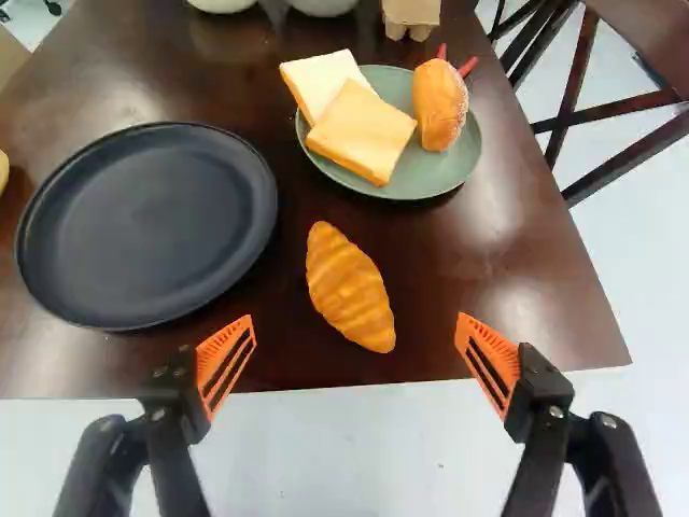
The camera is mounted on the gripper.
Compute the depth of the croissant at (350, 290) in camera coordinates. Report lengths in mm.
220 millimeters.

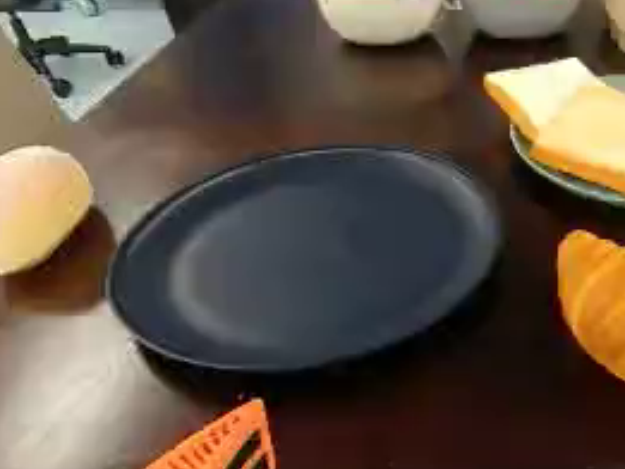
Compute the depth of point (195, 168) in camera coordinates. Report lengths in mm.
554 millimeters.

